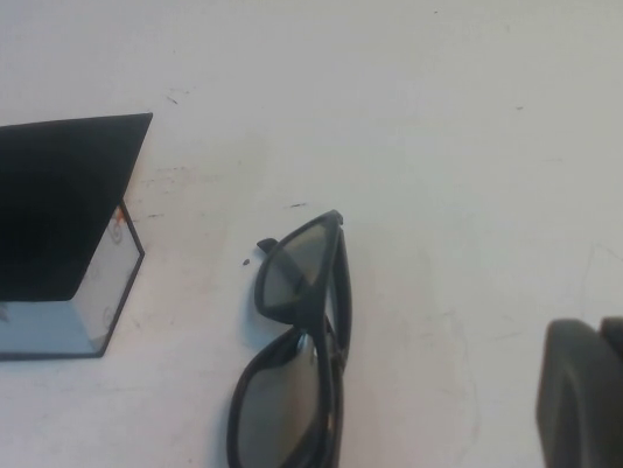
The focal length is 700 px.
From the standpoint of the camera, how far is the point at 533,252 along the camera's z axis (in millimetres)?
318

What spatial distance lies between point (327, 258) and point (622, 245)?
13.4cm

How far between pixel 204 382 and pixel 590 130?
9.71 inches

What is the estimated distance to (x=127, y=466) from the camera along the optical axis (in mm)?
264

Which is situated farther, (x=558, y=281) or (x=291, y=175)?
(x=291, y=175)

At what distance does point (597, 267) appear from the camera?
0.305 m

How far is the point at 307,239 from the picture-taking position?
321 millimetres

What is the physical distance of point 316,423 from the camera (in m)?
0.240

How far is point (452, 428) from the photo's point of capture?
0.256m

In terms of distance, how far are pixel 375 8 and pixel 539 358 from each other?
0.345 metres

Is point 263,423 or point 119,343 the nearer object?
point 263,423

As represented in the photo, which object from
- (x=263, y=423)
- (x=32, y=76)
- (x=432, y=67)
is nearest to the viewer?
(x=263, y=423)

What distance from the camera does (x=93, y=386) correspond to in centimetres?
29.7

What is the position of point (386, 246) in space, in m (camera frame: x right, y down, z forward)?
(0.036, 0.006, 0.335)

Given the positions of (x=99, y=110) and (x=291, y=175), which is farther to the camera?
(x=99, y=110)

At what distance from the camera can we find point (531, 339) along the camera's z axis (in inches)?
11.09

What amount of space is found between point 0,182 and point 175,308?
113mm

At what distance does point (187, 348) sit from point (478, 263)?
13.5 cm

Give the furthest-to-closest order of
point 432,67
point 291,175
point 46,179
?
point 432,67
point 291,175
point 46,179

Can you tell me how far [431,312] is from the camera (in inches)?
11.79

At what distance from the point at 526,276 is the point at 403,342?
65mm

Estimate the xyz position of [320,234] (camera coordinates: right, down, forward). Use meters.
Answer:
(0.004, 0.000, 0.318)

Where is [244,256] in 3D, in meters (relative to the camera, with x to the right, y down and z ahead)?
(-0.033, 0.011, 0.344)
